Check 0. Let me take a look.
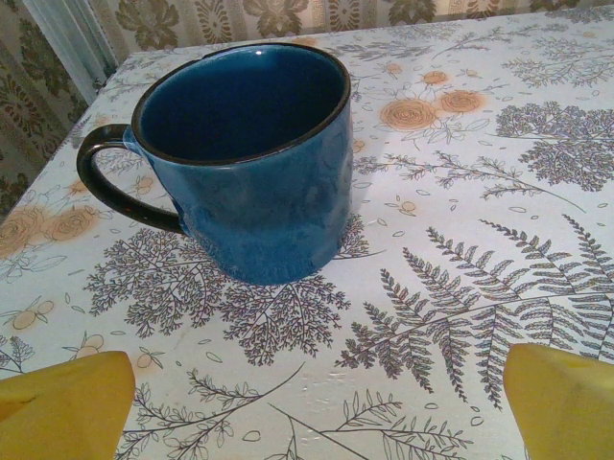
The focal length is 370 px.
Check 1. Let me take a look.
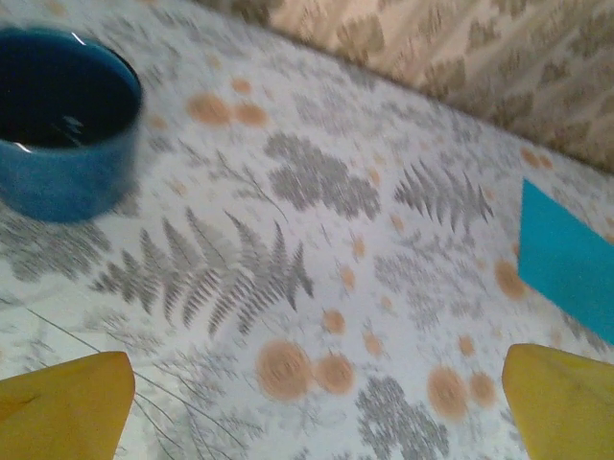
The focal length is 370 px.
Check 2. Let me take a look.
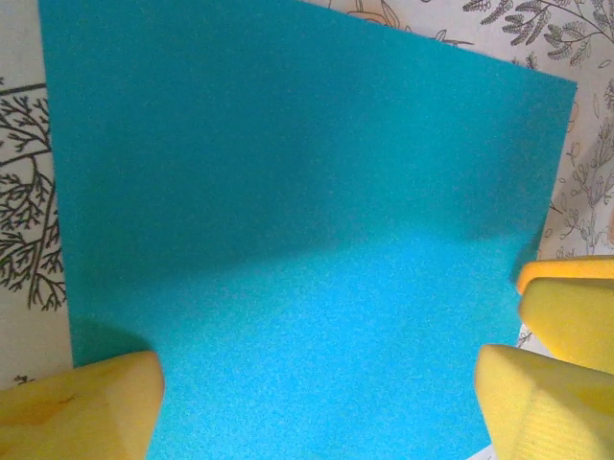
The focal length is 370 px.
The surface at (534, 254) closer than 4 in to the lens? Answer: no
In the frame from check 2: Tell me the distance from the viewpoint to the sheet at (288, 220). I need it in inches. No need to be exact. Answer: 4
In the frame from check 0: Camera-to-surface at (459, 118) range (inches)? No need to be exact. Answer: 10
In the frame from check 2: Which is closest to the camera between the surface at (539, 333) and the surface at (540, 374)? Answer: surface at (540, 374)
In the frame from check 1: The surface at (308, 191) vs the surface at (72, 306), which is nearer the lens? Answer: surface at (72, 306)
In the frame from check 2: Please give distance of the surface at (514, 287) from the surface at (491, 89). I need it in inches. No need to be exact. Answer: 4
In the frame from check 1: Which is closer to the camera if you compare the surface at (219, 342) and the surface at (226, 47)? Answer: surface at (219, 342)
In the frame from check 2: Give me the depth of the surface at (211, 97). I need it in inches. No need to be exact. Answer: 3
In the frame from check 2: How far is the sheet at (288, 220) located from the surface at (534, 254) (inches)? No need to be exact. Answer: 6
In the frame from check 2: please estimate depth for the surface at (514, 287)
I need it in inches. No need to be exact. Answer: 7
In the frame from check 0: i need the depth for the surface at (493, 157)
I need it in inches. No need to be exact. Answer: 9
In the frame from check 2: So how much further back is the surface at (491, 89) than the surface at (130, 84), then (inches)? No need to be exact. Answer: 2
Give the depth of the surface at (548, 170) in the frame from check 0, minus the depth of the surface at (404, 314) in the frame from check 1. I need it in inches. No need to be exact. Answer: -4
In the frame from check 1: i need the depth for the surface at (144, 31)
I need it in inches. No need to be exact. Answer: 14
